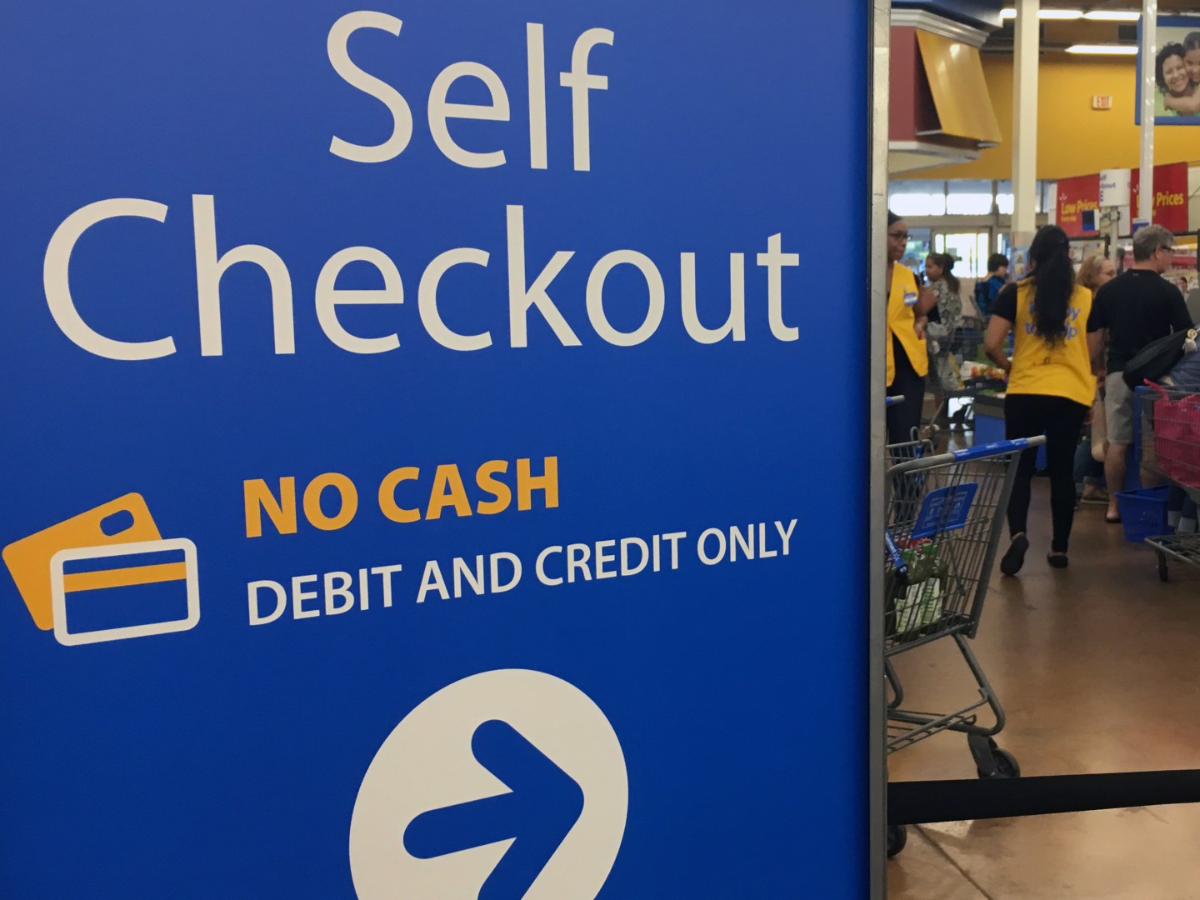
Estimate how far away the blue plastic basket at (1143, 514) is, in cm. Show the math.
Edge pixels: (1143, 488), (1143, 541)
Actual span ≈ 25.8 cm
Span in pixels = 541 − 488 = 53 px
Focal length ≈ 1370 px
Depth = focal length × actual span ÷ span in pixels = 1370 × 25.8 ÷ 53 = 666.9 cm
